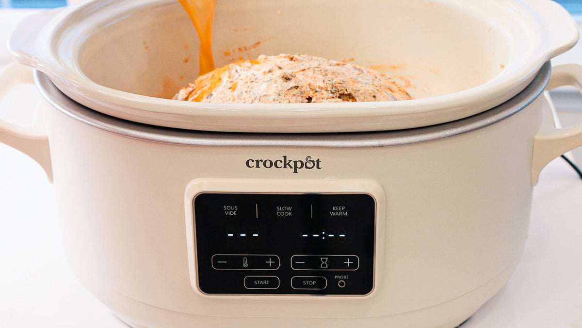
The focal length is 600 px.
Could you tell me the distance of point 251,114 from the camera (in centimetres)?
46

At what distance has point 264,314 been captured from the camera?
56 centimetres

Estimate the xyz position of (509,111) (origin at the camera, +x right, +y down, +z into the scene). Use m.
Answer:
(0.19, -0.04, 0.52)

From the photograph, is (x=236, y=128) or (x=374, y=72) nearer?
(x=236, y=128)

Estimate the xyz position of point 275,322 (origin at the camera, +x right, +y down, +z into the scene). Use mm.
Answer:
(-15, 147, 563)

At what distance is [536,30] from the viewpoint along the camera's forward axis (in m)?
0.61

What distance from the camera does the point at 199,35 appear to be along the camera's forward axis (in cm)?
80

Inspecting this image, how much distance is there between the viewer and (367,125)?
0.47 metres

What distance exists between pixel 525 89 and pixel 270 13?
0.41 metres

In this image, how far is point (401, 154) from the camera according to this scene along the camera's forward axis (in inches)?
19.2

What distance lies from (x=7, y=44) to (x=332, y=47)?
46 centimetres

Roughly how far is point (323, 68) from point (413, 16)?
0.70ft

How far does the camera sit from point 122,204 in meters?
0.53

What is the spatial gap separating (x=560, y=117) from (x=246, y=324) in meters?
0.94

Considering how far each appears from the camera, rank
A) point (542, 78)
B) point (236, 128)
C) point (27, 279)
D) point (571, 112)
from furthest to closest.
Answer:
point (571, 112) > point (27, 279) > point (542, 78) > point (236, 128)

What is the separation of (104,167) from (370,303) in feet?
0.87

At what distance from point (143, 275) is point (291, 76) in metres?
0.27

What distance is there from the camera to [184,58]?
859 mm

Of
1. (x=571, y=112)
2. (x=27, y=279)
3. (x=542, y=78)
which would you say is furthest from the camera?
(x=571, y=112)

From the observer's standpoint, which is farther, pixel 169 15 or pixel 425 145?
pixel 169 15

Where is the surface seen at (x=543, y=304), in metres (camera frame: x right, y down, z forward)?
(0.27, 0.15, 0.66)

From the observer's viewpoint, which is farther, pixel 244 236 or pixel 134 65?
pixel 134 65

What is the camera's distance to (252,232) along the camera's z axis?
53cm
